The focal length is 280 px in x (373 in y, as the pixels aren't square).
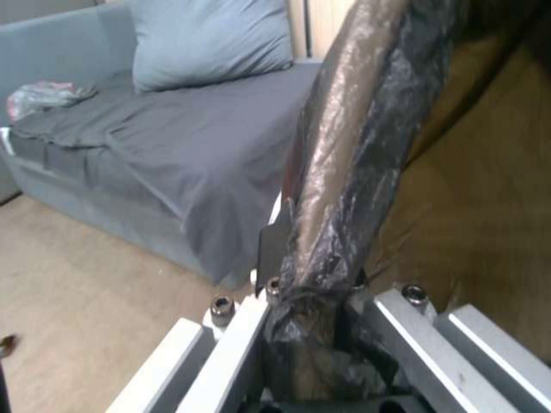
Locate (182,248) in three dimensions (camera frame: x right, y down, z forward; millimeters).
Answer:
(-263, 85, 799)

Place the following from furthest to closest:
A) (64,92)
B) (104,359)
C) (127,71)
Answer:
(127,71)
(64,92)
(104,359)

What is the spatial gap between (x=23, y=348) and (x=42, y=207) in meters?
0.778

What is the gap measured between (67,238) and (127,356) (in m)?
0.661

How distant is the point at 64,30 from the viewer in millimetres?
1408

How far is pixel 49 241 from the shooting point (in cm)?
110.7

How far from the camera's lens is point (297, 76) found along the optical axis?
989mm

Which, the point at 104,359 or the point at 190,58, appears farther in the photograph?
the point at 190,58

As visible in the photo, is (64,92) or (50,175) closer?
(50,175)

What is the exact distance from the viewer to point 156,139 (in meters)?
0.742

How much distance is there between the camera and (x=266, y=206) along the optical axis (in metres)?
0.707

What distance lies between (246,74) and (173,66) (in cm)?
28.9

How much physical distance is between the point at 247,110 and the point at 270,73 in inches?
12.67

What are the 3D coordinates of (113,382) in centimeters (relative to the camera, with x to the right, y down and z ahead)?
(-36.5, 29.8, 63.1)

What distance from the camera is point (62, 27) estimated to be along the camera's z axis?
1.404 meters

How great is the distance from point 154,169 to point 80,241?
0.670 metres

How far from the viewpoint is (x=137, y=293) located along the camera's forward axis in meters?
0.824

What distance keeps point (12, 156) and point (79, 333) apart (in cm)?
84.8

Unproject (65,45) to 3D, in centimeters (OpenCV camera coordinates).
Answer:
(-106.7, -62.7, 141.9)

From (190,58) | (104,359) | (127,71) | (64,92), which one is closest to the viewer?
(104,359)

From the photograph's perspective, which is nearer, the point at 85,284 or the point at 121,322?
the point at 121,322

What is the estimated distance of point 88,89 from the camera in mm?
1302

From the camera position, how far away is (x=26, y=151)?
3.457 ft
